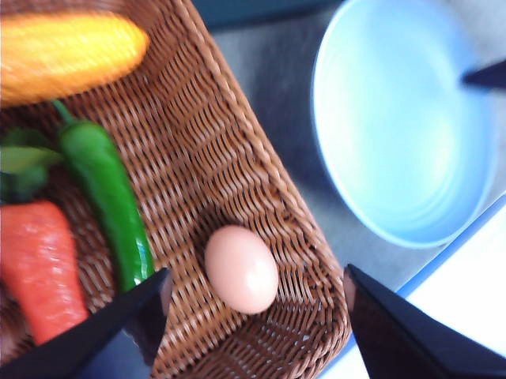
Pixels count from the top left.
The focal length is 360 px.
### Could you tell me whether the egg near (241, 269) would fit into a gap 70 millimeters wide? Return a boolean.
true

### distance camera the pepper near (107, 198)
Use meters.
0.21

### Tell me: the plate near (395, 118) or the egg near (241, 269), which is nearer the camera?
egg

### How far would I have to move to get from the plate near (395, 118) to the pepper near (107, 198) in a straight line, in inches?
12

